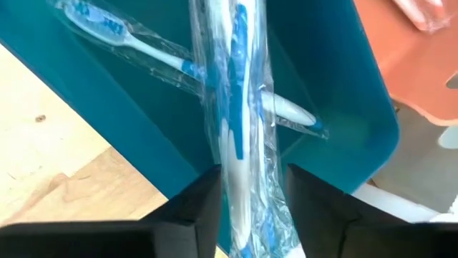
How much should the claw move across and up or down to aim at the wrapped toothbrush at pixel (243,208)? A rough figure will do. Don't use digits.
four millimetres left / eleven millimetres down
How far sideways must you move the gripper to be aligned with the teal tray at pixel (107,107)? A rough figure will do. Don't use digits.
sixty-nine millimetres left
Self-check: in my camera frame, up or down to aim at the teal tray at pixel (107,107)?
up
